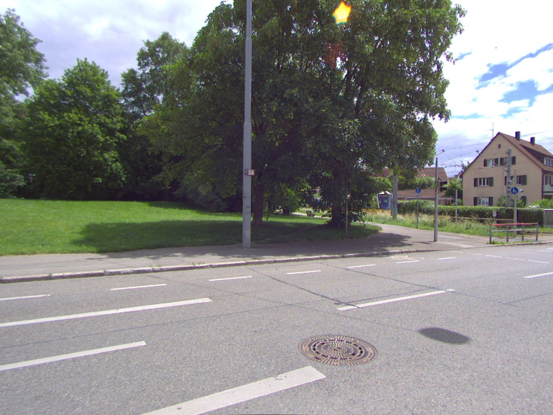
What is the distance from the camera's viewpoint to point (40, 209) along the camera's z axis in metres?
21.1

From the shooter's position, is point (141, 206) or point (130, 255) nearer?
point (130, 255)

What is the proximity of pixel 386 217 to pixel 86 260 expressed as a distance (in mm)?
27300

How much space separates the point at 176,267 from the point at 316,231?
9136 mm

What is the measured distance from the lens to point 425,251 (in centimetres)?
1262

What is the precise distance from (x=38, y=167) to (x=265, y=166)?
27.0 meters

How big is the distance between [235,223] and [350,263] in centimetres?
956

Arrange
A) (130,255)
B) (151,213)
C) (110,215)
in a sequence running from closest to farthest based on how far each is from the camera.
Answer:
1. (130,255)
2. (110,215)
3. (151,213)

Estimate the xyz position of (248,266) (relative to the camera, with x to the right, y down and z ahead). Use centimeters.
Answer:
(-74, 149, 894)

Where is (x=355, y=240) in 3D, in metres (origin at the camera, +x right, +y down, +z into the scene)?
(3.38, 1.36, 14.68)

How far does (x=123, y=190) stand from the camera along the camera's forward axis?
44287mm

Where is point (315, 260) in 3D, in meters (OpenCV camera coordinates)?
(1.16, 1.50, 10.10)

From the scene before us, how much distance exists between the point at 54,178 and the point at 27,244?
1078 inches

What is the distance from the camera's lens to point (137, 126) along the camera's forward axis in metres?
17.3

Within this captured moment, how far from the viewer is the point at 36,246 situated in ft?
32.9

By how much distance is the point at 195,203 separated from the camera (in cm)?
3854

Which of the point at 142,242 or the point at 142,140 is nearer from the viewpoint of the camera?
the point at 142,242

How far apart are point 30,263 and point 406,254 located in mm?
10967

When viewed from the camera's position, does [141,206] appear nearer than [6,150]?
Yes

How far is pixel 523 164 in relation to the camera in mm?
48793

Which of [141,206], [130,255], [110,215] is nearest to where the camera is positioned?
[130,255]

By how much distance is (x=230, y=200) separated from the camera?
35.0 meters

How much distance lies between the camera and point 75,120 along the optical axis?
33490mm
